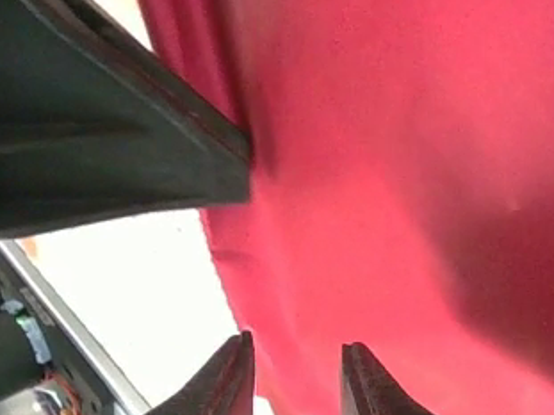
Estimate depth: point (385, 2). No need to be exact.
It's 0.17 m away.
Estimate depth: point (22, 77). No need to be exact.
It's 0.18 m away.
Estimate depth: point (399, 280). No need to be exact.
It's 0.19 m away.
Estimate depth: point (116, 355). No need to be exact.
It's 0.44 m away.
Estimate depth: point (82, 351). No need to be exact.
It's 0.47 m away.
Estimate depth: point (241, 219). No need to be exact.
It's 0.24 m away.
